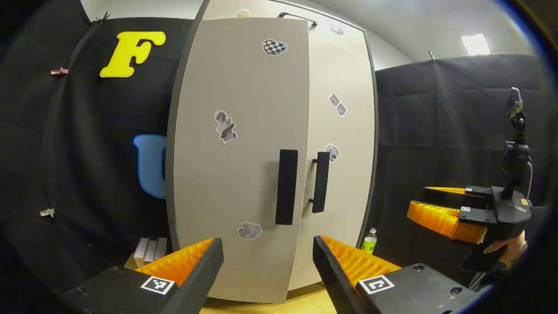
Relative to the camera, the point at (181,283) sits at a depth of 2.9 inches.
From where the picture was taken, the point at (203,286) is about 3.4 inches away.
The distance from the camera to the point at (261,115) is 14.0 inches.
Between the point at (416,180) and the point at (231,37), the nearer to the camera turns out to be the point at (231,37).
